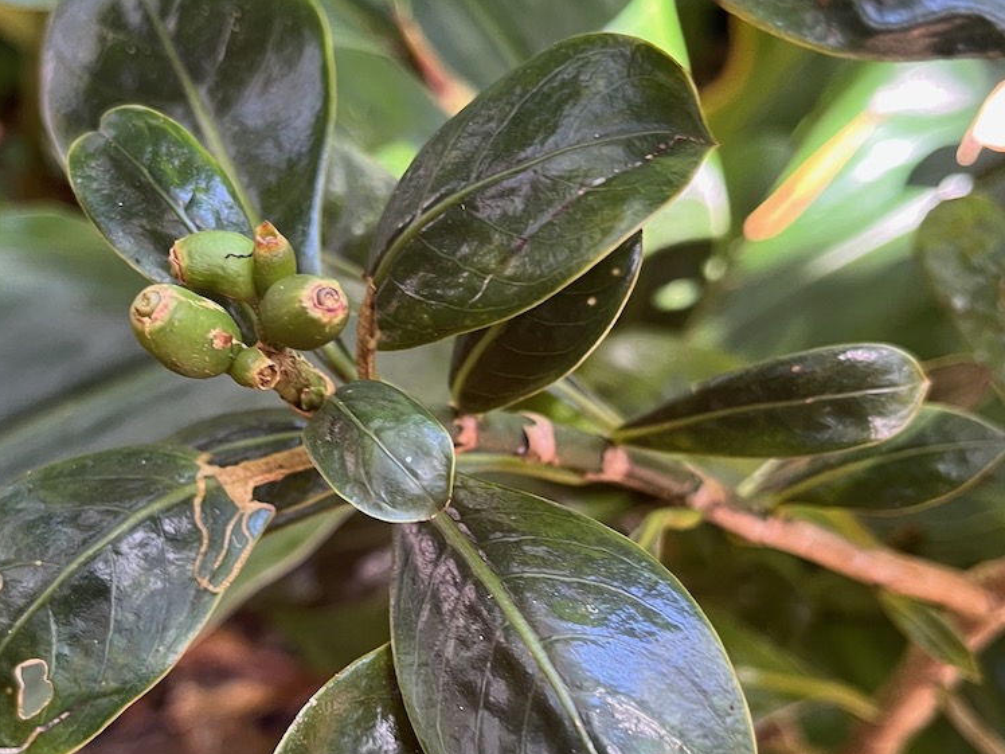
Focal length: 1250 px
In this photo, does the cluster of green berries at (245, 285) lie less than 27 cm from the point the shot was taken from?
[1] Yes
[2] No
1
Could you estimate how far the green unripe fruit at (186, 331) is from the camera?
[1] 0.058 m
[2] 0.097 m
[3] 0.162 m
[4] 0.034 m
3
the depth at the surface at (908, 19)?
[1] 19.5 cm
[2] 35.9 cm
1
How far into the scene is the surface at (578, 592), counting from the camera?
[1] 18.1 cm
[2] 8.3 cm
1
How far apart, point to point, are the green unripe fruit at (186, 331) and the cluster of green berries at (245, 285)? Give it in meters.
0.014 m
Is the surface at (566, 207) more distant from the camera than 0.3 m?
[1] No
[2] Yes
1
